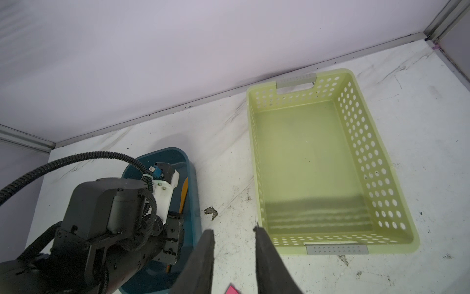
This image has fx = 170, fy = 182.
If this photo were cut into a left photo and a right photo, which one, left or right, would the blue tub at (152, 281) mostly fit into?
=> left
Sliding the camera sideways to get the perforated pale green basket at (332, 203) out of the shot quickest, which way should it move, right or left?
=> left
Which way, left or right, should you tell someone standing behind the camera and facing the same way to turn so the blue tub at (152, 281) is straight ahead?
=> left
